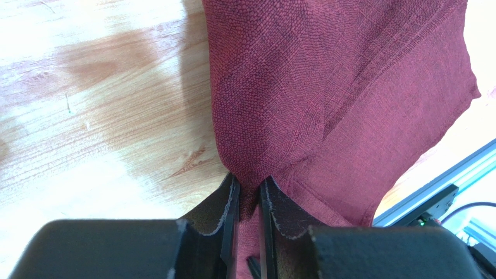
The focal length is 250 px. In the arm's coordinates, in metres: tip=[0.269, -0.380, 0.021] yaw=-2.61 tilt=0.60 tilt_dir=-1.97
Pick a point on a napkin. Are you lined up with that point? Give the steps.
Napkin: pixel (302, 87)
Spot straight below the gripper: (242, 164)
Gap right in the picture ≈ 0.030 m
Gap up in the picture ≈ 0.049 m
Picture right, in the arm's axes = (cos(yaw), sin(yaw)) = (cos(-2.61), sin(-2.61)) = (-0.862, -0.507)
Picture up, in the arm's axes = (-sin(yaw), cos(yaw)) = (0.507, -0.862)
Move = gap right · picture right + gap up · picture up = 0.030 · (-0.862, -0.507) + 0.049 · (0.507, -0.862) = (-0.001, -0.057) m
Goal = tip + move = (0.269, -0.380) + (-0.001, -0.057) = (0.268, -0.437) m
Distance to move = √((-0.001)² + (-0.057)²) = 0.057 m
Lined up (within 0.02 m)? 0.057 ≥ 0.02, so no
